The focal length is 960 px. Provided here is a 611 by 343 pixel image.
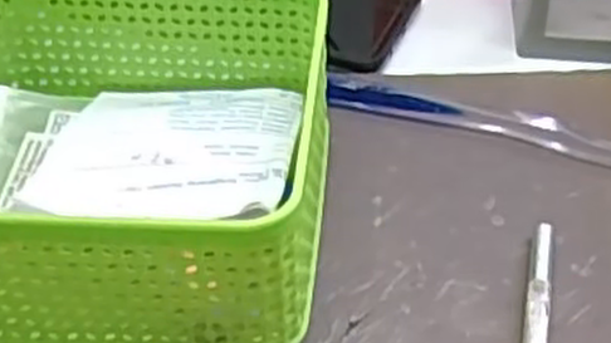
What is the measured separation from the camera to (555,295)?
31.3cm

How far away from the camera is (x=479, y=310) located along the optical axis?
1.026ft

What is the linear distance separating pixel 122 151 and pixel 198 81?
0.221ft

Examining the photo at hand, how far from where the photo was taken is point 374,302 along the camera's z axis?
31.6cm

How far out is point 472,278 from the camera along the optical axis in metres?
0.32

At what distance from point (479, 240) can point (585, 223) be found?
4.0 centimetres

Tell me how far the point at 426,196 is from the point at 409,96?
0.163 ft

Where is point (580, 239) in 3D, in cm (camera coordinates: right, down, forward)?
(9.8, 2.4, 33.4)

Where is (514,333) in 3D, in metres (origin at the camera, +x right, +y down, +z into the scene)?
(0.067, 0.052, 0.303)

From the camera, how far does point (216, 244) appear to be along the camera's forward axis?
26.3cm

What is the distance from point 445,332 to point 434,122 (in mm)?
105

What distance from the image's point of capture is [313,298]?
0.32 m

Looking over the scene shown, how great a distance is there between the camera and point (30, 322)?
287mm

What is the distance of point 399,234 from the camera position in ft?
1.12

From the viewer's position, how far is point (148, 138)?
1.091 ft

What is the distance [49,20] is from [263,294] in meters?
0.15

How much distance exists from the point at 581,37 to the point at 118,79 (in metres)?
0.20

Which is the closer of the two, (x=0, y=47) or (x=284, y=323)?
(x=284, y=323)

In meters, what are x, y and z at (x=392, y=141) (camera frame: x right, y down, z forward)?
(0.035, -0.012, 0.379)
